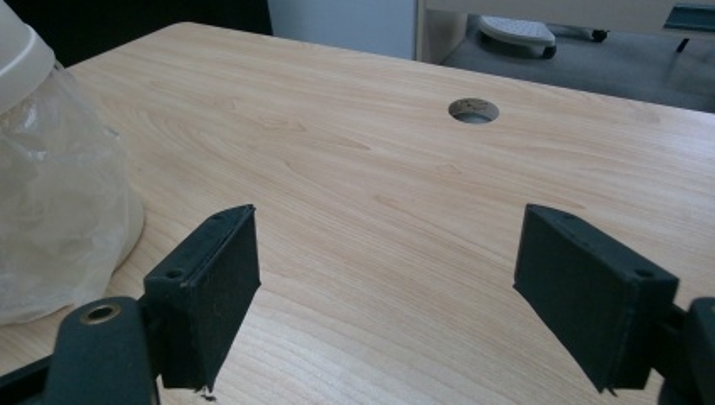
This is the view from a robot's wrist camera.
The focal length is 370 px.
Query: Find the distance between the surface at (624, 172) and the camera. (in cm)
Result: 28.4 centimetres
Query: I need to know which of the surface at (161, 41) and the surface at (75, 220) is farther from the camera.
Result: the surface at (161, 41)
Query: The surface at (75, 220) is how far from the surface at (161, 41)? (in cm)
Result: 47.9 centimetres
Query: What's the camera-distance offset of the surface at (181, 93) beyond the surface at (623, 299)? (in cm)
Result: 37.3 centimetres
Query: Distance from camera to the surface at (68, 122): does it exceed 10 centimetres?
Result: yep
